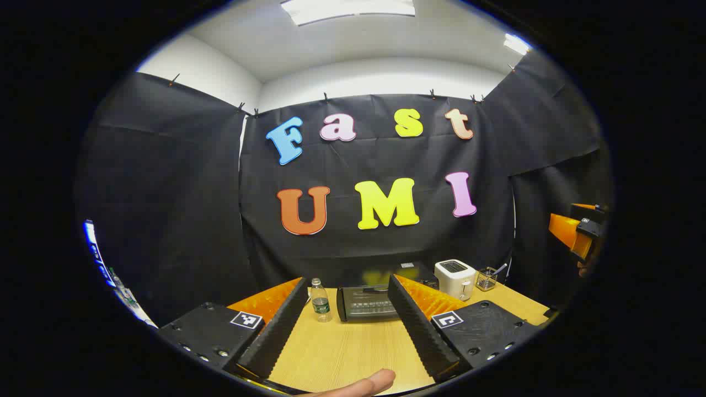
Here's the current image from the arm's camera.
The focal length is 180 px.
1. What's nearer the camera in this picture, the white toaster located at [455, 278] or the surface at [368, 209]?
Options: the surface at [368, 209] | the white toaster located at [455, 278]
the white toaster located at [455, 278]
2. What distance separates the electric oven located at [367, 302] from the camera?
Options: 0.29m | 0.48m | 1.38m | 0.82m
0.48m
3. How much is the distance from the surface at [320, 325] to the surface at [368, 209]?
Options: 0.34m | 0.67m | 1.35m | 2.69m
0.67m
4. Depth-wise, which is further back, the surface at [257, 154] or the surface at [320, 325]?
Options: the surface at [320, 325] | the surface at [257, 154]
the surface at [257, 154]
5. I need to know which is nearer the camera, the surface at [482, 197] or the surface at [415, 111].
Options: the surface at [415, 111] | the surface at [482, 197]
the surface at [482, 197]
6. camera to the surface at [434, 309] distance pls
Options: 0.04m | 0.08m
0.08m
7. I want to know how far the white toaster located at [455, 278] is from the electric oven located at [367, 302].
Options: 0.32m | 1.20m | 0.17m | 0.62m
0.32m
